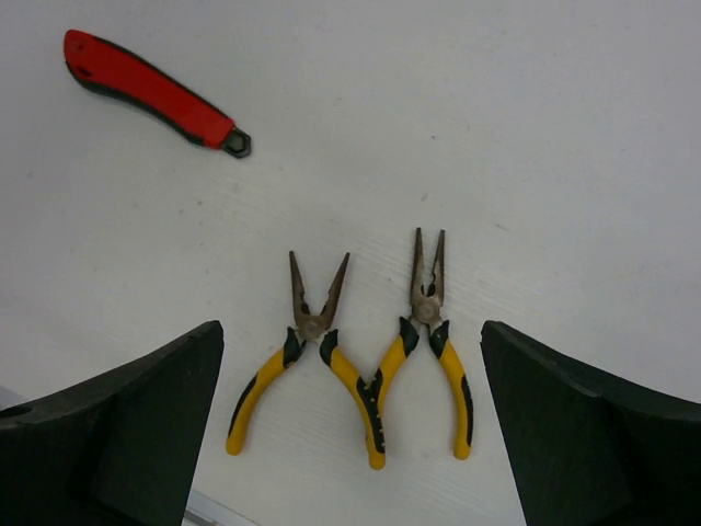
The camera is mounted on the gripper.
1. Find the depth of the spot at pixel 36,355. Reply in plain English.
I'd say 12.3 inches.
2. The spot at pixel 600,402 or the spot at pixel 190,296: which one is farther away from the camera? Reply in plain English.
The spot at pixel 190,296 is further.
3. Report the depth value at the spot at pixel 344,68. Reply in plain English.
Estimated at 13.3 inches.
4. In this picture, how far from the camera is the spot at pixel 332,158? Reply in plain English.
Looks like 12.9 inches.
